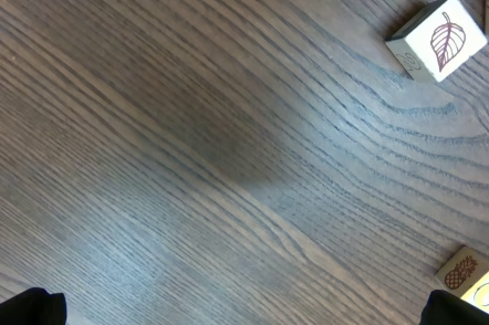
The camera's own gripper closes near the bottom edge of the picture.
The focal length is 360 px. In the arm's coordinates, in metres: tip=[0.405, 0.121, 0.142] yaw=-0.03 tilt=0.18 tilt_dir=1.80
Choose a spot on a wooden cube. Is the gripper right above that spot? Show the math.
Wooden cube: pixel (433, 44)
Going straight down, the gripper lands at: (238, 173)
Error right in the picture ≈ 0.097 m
Error up in the picture ≈ 0.078 m
Picture right, in the arm's axes = (cos(yaw), sin(yaw)) = (cos(-0.03), sin(-0.03)) = (1.000, -0.030)
Picture up, in the arm's axes = (-sin(yaw), cos(yaw)) = (0.030, 1.000)
Move = error right · picture right + error up · picture up = 0.097 · (1.000, -0.030) + 0.078 · (0.030, 1.000) = (0.099, 0.075) m
Goal = tip + move = (0.405, 0.121) + (0.099, 0.075) = (0.504, 0.196) m
Distance to move = √(0.099² + 0.075²) = 0.124 m
Lined up (within 0.02 m)? 0.124 ≥ 0.02, so no
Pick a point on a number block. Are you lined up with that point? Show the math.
Number block: pixel (467, 275)
Going straight down, the gripper lands at: (238, 173)
Error right in the picture ≈ 0.146 m
Error up in the picture ≈ -0.057 m
Picture right, in the arm's axes = (cos(yaw), sin(yaw)) = (cos(-0.03), sin(-0.03)) = (1.000, -0.030)
Picture up, in the arm's axes = (-sin(yaw), cos(yaw)) = (0.030, 1.000)
Move = error right · picture right + error up · picture up = 0.146 · (1.000, -0.030) + (-0.057) · (0.030, 1.000) = (0.144, -0.061) m
Goal = tip + move = (0.405, 0.121) + (0.144, -0.061) = (0.549, 0.060) m
Distance to move = √(0.144² + (-0.061)²) = 0.156 m
Lined up (within 0.02 m)? 0.156 ≥ 0.02, so no
